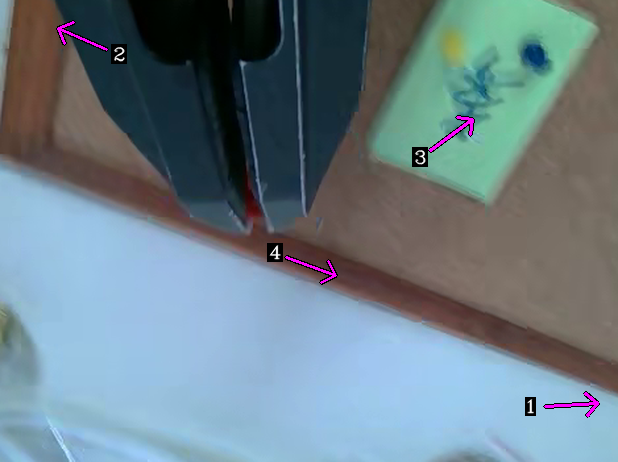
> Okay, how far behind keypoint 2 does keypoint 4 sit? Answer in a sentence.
Keypoint 4 sits deeper in the scene than keypoint 2, by 2.3 in.
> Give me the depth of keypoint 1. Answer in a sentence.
In camera coordinates, keypoint 1 has a depth of 11.4 in.
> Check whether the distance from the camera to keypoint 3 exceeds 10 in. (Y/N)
N
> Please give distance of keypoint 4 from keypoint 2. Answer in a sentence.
The distance of keypoint 4 from keypoint 2 is about 5.7 in.
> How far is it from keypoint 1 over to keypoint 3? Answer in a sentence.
From keypoint 1 to keypoint 3 it is 7.9 in.
